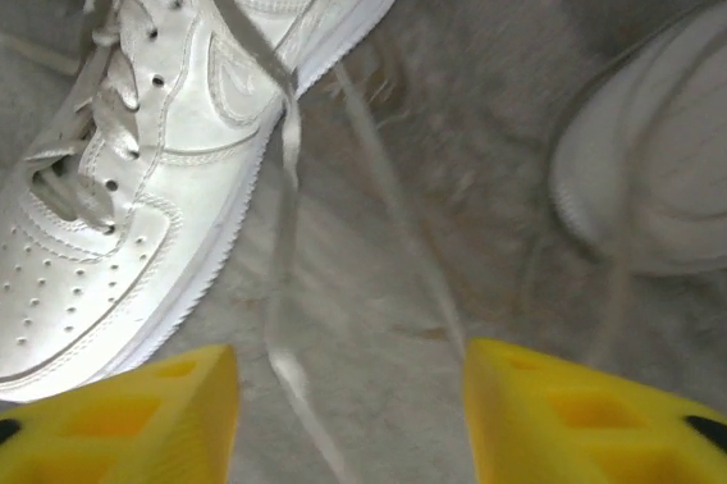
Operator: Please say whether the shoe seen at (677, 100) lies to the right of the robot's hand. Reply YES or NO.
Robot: YES
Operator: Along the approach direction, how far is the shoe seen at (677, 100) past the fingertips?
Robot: Approx. 96 mm
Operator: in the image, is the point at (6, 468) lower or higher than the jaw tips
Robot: Lower
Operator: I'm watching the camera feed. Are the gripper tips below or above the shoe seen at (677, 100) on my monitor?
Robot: Below
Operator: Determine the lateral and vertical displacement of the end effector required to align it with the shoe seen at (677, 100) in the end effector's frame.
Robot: Right by 114 mm, up by 23 mm
